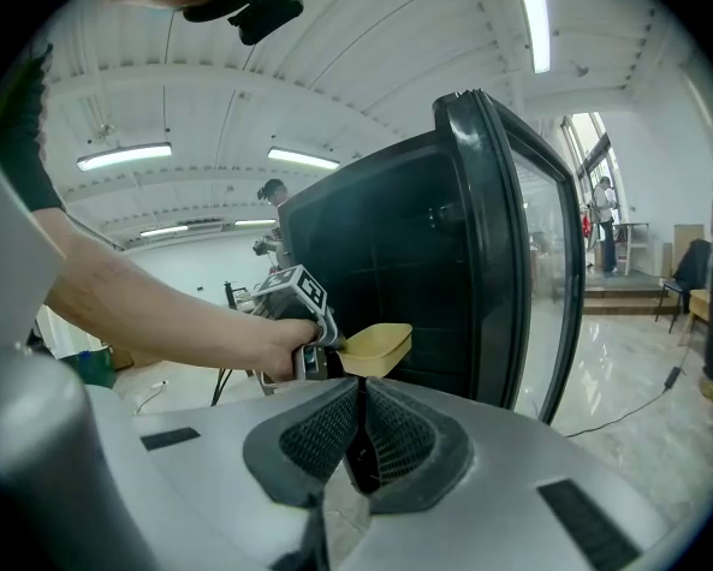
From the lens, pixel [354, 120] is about 2052 mm away.
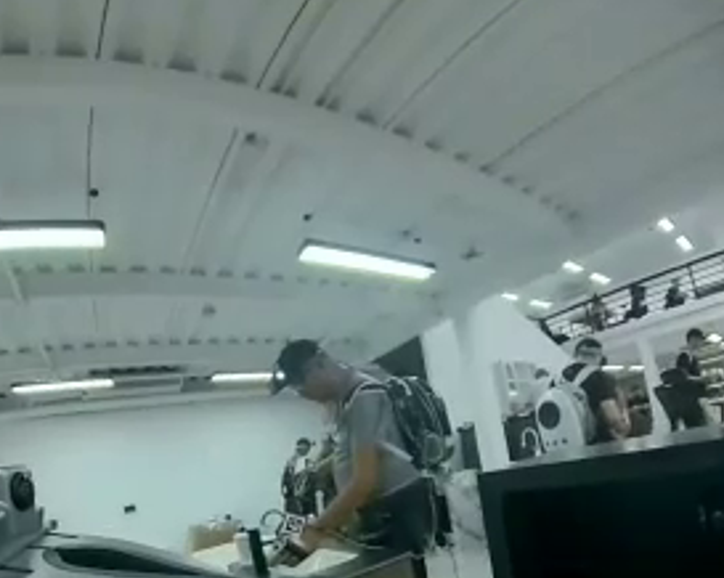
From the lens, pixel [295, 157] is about 2559 mm away.
